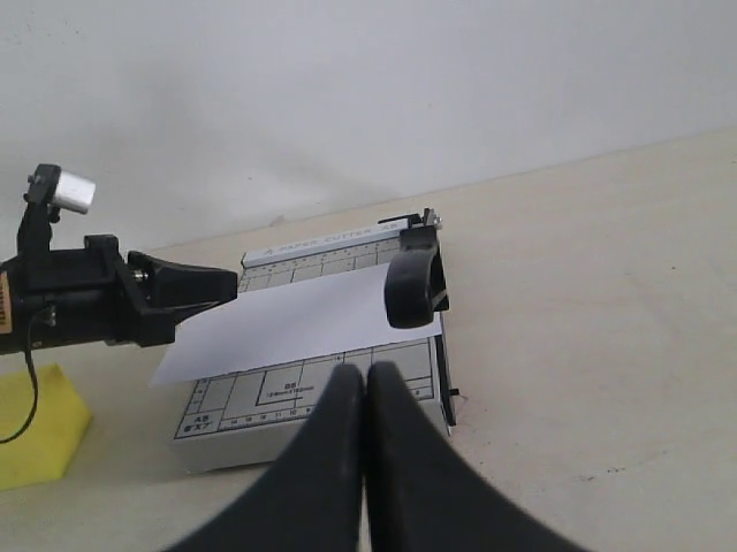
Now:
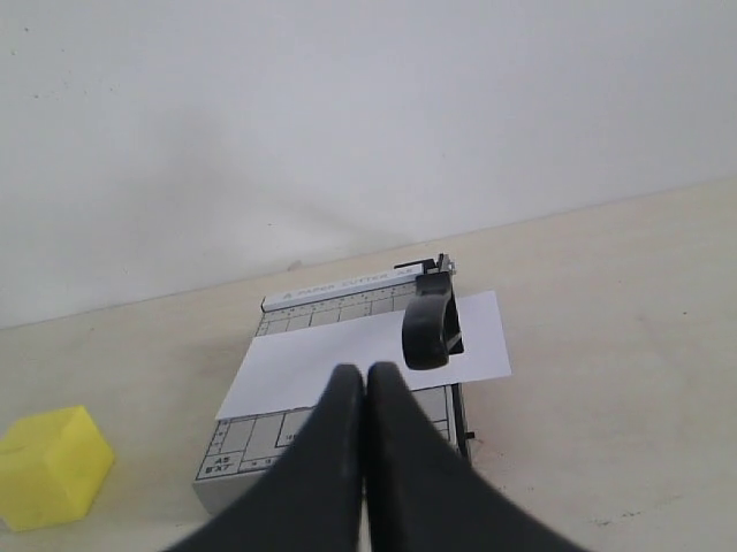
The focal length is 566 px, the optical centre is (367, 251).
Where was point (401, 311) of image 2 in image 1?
[384, 264]
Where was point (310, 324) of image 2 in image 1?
[292, 280]
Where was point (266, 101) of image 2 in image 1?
[243, 46]
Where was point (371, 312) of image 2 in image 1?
[354, 267]
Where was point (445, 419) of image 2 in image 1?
[429, 375]
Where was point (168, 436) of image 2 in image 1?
[147, 394]
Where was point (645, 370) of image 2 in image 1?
[632, 325]
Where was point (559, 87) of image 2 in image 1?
[551, 33]
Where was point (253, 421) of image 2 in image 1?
[234, 379]
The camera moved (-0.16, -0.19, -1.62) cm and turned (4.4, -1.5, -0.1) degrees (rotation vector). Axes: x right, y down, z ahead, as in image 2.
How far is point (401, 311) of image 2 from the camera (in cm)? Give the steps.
In image 1: (384, 264)
Lens distortion: small
With the camera's turn undone = (384, 264) rotated by (-4.4, 1.5, 0.1) degrees = (399, 308)
Parallax in y = 308 - 311 = -3 px, too small to triangulate
Estimated depth ~ 49.0 cm
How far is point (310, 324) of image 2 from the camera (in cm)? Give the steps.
In image 1: (292, 280)
Lens distortion: small
With the camera's turn undone = (292, 280) rotated by (-4.4, 1.5, 0.1) degrees = (306, 324)
Parallax in x = 306 - 310 = -4 px, too small to triangulate
Estimated depth ~ 51.4 cm
